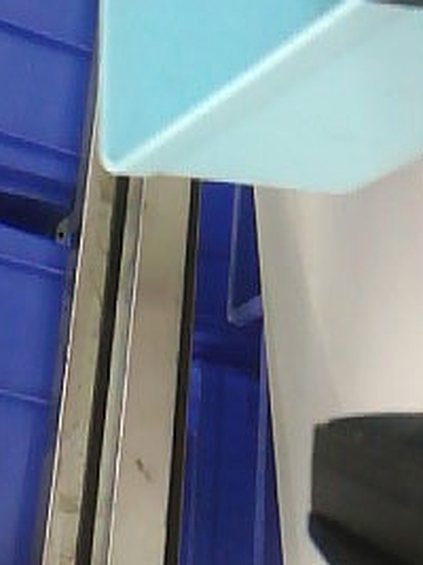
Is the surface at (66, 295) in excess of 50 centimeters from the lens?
Yes.
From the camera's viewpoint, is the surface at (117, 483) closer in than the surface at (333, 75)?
No.
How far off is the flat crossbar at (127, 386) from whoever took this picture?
About 69.9 centimeters.
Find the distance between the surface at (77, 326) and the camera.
About 73.4 centimeters.
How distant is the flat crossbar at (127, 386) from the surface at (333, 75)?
About 42.6 centimeters.
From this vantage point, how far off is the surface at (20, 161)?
About 77.8 centimeters.
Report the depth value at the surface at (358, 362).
About 64.4 centimeters.
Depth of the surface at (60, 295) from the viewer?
About 75.8 centimeters.
